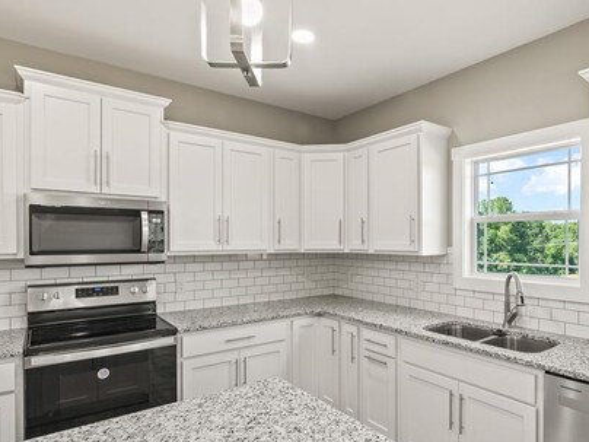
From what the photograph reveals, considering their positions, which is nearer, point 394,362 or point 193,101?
point 394,362

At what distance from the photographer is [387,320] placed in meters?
2.88

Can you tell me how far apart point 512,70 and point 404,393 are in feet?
7.42

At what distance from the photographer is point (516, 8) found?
2239 millimetres

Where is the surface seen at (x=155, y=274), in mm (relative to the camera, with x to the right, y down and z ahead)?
(-1045, 427, 3328)

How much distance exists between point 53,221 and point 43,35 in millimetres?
1163

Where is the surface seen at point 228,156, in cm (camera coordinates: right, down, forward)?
(-50, -49, 341)

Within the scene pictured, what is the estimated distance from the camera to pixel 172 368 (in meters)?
2.69

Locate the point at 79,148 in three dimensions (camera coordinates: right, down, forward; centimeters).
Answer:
(-131, -44, 281)

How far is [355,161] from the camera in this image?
359 centimetres

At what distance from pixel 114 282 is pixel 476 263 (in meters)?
2.60

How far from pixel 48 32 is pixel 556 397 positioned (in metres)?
3.50

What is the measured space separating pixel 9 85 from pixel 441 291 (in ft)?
10.6

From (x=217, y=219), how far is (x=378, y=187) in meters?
1.29

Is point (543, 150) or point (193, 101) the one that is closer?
point (543, 150)

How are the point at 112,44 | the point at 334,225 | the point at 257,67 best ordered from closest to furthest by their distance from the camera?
the point at 257,67, the point at 112,44, the point at 334,225

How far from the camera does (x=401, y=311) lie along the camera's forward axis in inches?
127

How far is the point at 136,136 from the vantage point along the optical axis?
3004 millimetres

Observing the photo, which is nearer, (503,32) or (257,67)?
(257,67)

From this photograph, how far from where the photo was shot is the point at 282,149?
3.69 meters

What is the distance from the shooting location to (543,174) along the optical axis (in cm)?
258

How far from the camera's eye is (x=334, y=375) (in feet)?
10.5

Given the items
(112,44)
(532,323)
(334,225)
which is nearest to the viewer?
(532,323)
